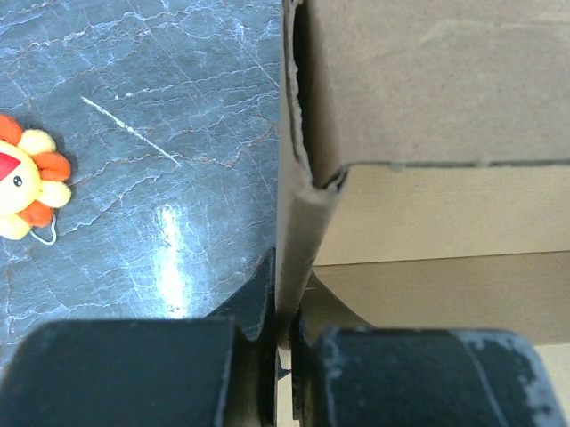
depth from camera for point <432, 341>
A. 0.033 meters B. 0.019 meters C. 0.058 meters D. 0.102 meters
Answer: A.
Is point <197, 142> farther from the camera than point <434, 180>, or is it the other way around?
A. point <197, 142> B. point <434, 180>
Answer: A.
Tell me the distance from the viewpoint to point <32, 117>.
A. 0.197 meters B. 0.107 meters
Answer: A.
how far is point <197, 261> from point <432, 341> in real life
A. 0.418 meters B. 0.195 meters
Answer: B.
